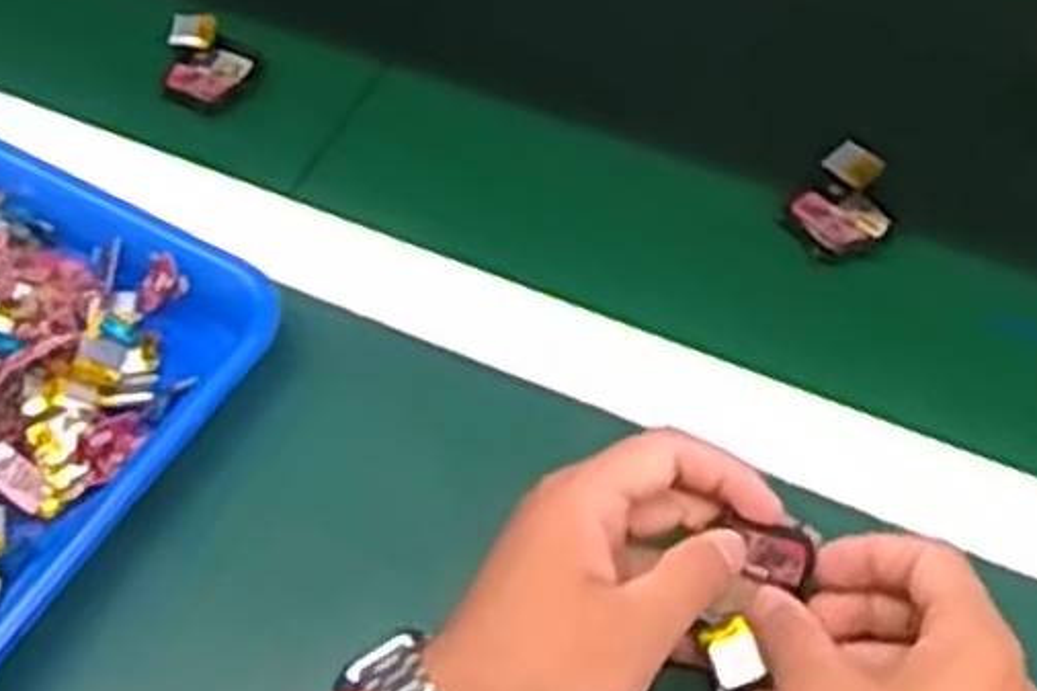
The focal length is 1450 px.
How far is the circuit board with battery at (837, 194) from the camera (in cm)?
62.7
